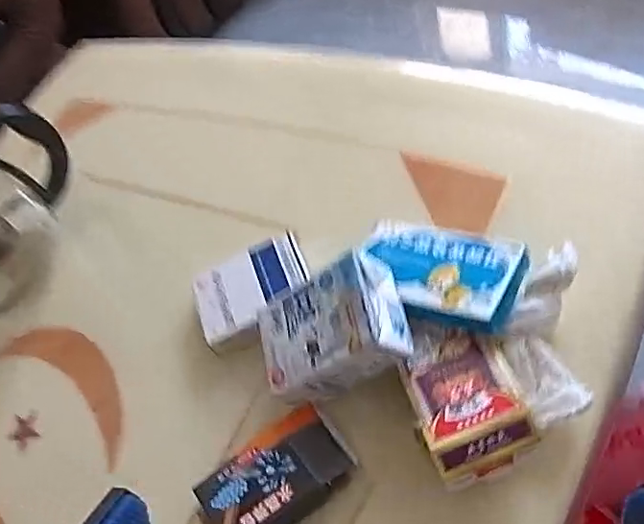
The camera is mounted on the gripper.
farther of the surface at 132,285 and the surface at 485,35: the surface at 485,35
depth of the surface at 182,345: 43 centimeters
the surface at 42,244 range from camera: 52 centimeters
